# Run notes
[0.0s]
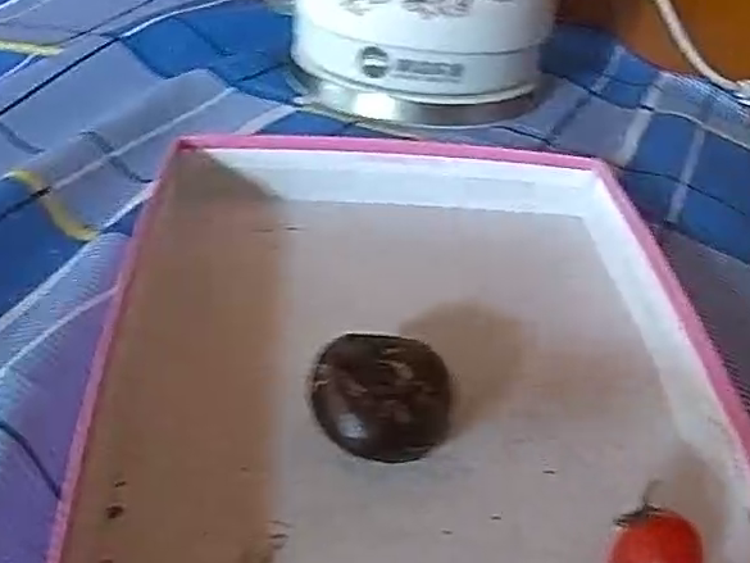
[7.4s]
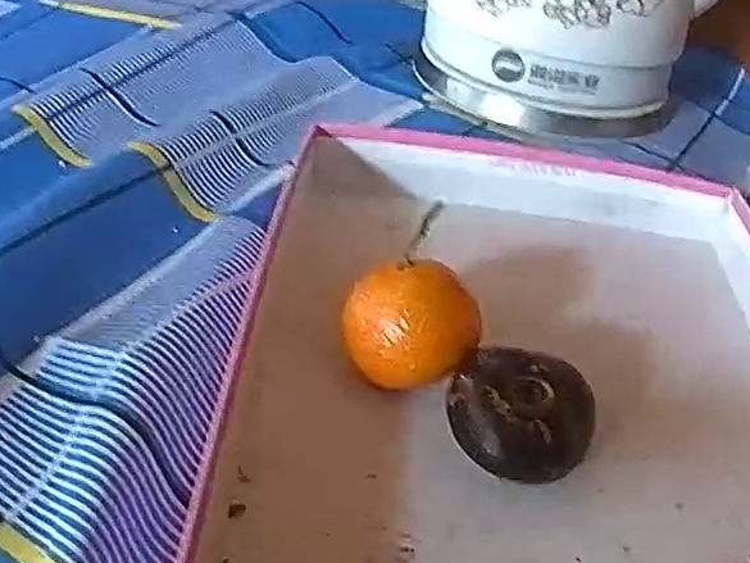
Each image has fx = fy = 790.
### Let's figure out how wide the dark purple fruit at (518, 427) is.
4.3 cm

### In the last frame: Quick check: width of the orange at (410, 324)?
4.0 cm

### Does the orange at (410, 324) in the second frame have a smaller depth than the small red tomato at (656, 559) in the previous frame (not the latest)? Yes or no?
No

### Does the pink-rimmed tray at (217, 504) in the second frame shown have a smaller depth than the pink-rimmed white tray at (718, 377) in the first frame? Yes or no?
Yes

